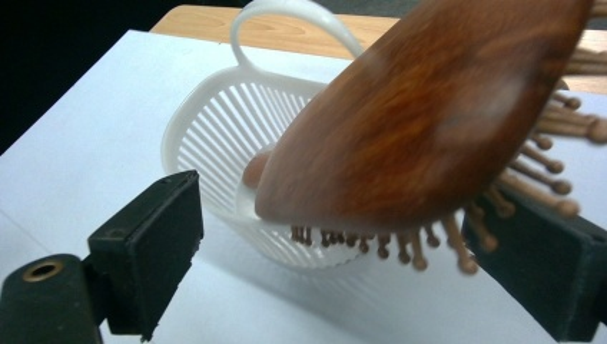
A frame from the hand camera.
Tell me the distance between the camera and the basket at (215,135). 221 millimeters.
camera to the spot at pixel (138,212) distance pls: 71 millimeters.
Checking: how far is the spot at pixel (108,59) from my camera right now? 460 millimeters.
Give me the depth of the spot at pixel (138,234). 64 millimeters.
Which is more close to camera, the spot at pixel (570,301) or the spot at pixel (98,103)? The spot at pixel (570,301).
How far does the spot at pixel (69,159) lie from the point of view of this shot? 360 millimeters.
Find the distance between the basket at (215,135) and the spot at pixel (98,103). 284 millimeters.
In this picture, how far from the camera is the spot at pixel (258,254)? 236 millimeters.
